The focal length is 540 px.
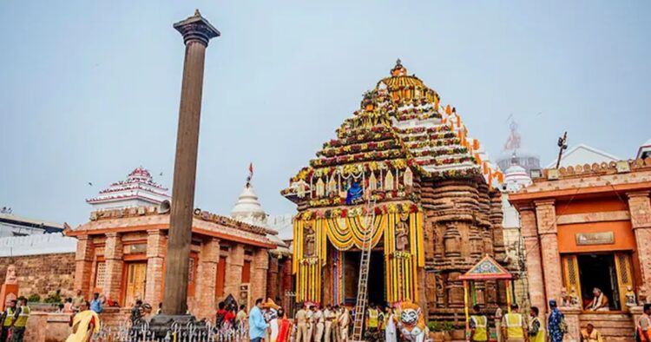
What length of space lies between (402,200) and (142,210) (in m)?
9.36

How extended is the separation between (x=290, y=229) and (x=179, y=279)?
20.7 meters

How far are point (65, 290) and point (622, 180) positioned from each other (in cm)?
2063

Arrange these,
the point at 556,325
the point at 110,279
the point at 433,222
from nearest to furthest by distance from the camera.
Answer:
the point at 556,325 → the point at 110,279 → the point at 433,222

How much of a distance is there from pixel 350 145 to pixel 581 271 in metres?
10.4

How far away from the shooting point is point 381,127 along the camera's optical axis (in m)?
22.4

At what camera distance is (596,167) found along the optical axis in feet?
46.9

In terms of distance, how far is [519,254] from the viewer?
2564 centimetres

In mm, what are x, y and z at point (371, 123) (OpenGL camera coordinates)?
(1954, 2028, -22984)

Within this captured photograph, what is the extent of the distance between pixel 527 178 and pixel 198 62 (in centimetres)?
3442

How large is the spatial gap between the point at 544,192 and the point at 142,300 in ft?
42.8

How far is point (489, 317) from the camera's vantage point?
20.3 meters

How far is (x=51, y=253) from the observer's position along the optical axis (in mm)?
23141

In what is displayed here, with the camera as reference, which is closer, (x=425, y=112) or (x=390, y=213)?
(x=390, y=213)

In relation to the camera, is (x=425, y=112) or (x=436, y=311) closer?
(x=436, y=311)

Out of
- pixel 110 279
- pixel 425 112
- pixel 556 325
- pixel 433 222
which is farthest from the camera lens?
pixel 425 112

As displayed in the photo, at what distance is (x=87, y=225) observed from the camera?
1948 centimetres

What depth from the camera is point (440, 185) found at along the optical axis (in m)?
22.4

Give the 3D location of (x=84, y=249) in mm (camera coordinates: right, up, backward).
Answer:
(-8592, -2802, -19125)

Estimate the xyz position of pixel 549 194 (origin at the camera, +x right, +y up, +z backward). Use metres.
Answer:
(5.98, -0.64, -14.34)

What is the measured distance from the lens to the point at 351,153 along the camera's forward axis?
22.2 metres

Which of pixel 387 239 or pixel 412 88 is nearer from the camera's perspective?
pixel 387 239

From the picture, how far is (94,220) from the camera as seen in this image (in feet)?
64.4
